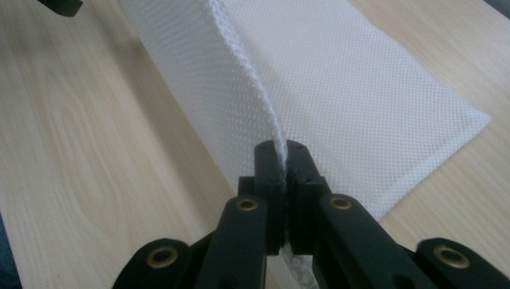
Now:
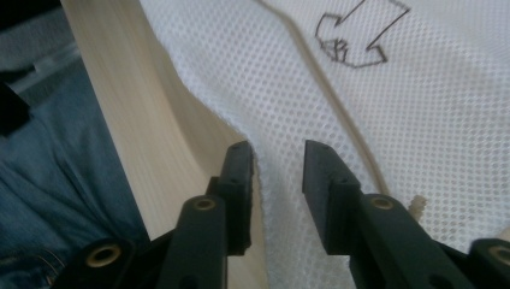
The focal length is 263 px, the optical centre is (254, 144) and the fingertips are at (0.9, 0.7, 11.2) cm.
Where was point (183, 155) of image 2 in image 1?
[72, 208]
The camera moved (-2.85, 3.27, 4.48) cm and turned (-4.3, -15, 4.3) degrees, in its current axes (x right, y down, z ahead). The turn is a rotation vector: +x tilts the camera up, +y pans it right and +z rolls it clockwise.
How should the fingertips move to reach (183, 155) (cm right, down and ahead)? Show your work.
Same point in image 1: (72, 208)
Lens distortion: small
Without the rotation = (72, 208) rotated by (4.3, 15, -4.3) degrees = (165, 190)
Parallax in y = 190 − 155 = 35 px
Pixels from centre = 190 − 144 = 46 px
Depth = (focal length × move down − pixels from centre × move ahead) ÷ parallax = (263 × 3.27 − 46 × 4.48) ÷ 35 = (860.01 − 206.08) ÷ 35 = 653.93 ÷ 35 = 18.7 cm
Right of the camera = (x − centre x) × depth ÷ focal length = (183 − 254) × 18.7 ÷ 263 = -5.0 cm
Down from the camera = (y − centre y) × depth ÷ focal length = (155 − 144) × 18.7 ÷ 263 = 0.8 cm
From the fingertips = (right, down, depth) − fingertips = (-5.0, 0.8, 18.7) − (0.9, 0.7, 11.2) = (-5.9, 0.1, 7.5) cm
Between the fingers? no
